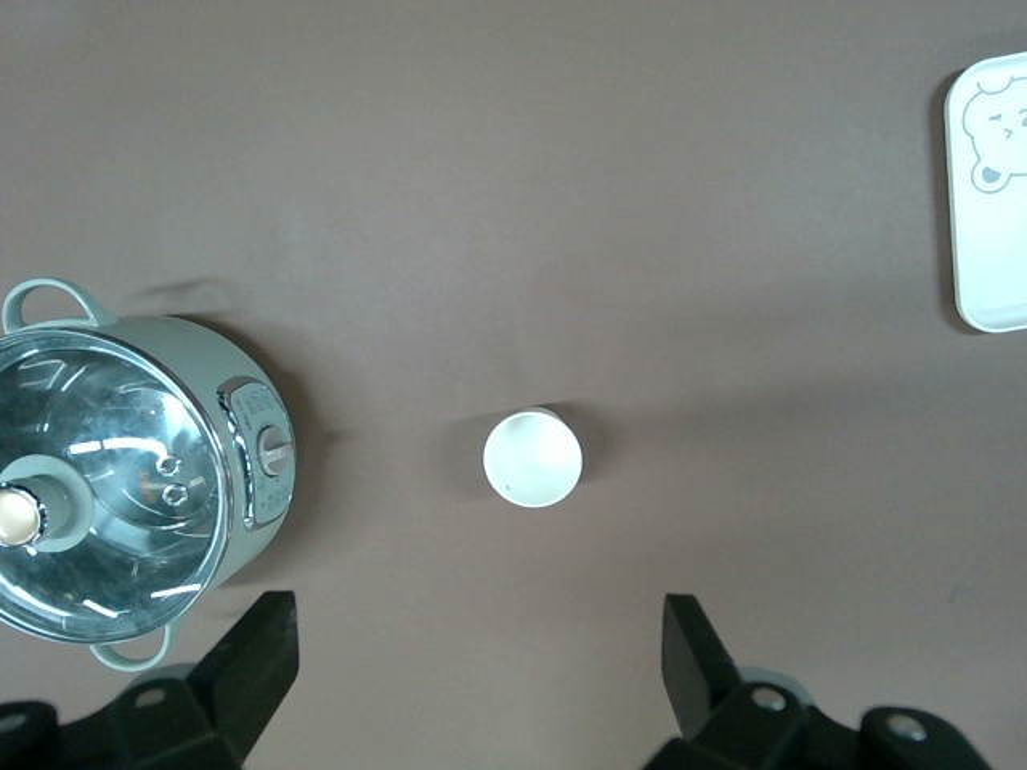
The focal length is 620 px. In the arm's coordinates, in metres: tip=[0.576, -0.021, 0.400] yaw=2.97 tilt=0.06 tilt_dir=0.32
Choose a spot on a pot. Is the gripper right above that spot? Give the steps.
Pot: pixel (148, 456)
Where the gripper would land: (528, 417)
Gap right in the picture ≈ -0.310 m
Gap up in the picture ≈ -0.023 m
Picture right, in the arm's axes = (cos(yaw), sin(yaw)) = (cos(2.97), sin(2.97)) = (-0.985, 0.171)
Picture up, in the arm's axes = (-sin(yaw), cos(yaw)) = (-0.171, -0.985)
Move = gap right × picture right + gap up × picture up = -0.310 × (-0.985, 0.171) + (-0.023) × (-0.171, -0.985) = (0.309, -0.030) m
Goal = tip + move = (0.576, -0.021) + (0.309, -0.030) = (0.885, -0.051) m
Distance to move = √(0.309² + (-0.030)²) = 0.310 m
Lined up (within 0.02 m)? 0.310 ≥ 0.02, so no
